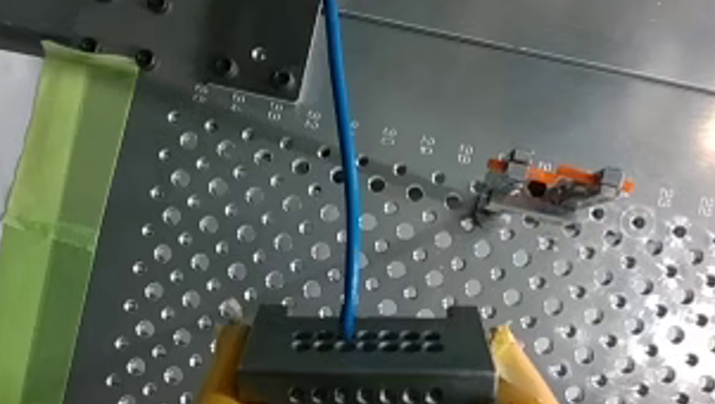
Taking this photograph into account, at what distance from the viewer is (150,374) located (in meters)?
0.366

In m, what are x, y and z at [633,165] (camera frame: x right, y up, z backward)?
(0.137, 0.018, -0.358)

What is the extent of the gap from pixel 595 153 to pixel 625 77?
40 millimetres

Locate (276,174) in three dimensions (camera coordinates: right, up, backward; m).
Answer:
(-0.042, 0.014, -0.369)

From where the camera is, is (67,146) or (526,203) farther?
(67,146)

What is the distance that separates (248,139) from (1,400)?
0.188 metres

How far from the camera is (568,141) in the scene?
1.184 feet

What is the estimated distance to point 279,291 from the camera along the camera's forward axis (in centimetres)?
36.5

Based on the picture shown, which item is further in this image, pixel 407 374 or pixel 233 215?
pixel 233 215

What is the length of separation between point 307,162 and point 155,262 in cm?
9.4

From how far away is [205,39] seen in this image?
1.233ft

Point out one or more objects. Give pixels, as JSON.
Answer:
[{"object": "grey connector", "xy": [367, 357]}, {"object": "blue cable", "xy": [345, 160]}, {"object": "orange-tipped clip", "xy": [554, 181]}]

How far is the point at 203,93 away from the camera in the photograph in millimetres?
374

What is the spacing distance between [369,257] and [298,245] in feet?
0.122

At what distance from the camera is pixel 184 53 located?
376 mm

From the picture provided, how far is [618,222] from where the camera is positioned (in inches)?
14.03

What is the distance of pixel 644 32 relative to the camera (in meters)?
0.362

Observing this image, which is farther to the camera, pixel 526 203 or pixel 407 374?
pixel 526 203
